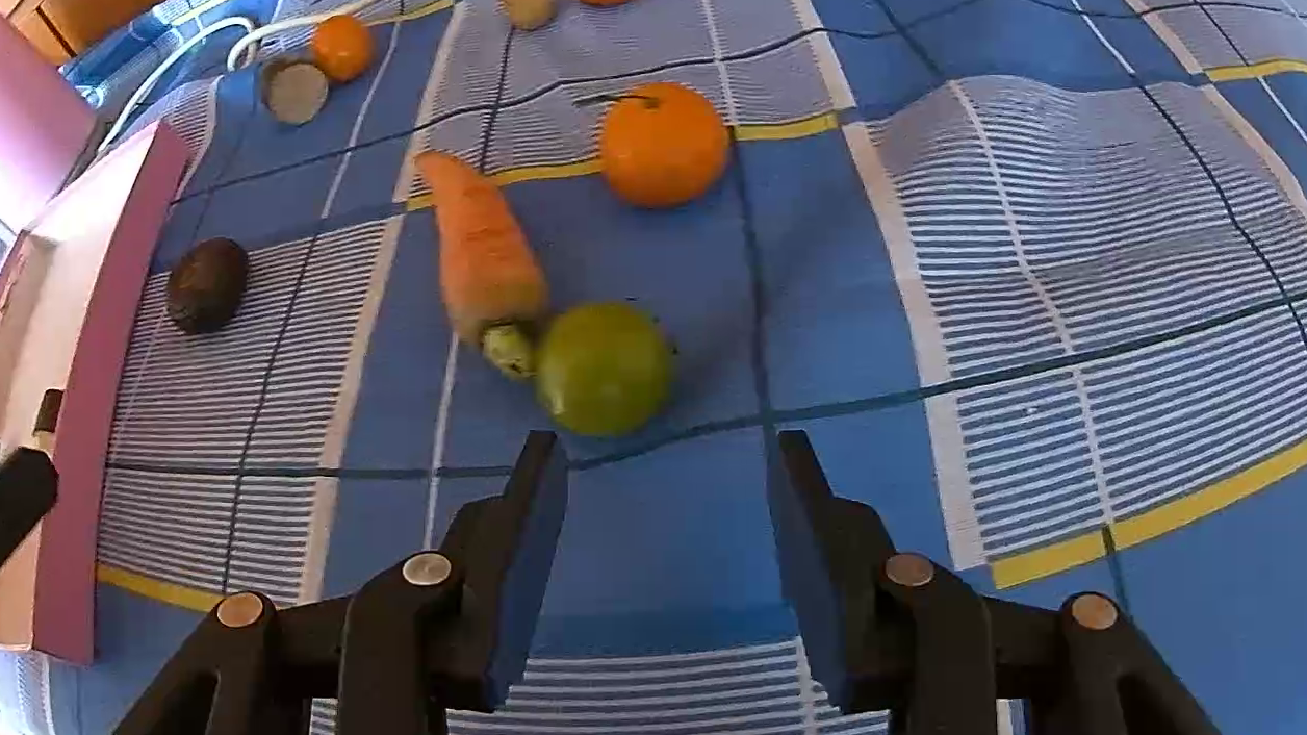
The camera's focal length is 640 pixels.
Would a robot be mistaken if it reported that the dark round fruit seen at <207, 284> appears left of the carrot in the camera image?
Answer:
no
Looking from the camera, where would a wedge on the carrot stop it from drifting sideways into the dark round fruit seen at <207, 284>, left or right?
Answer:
left
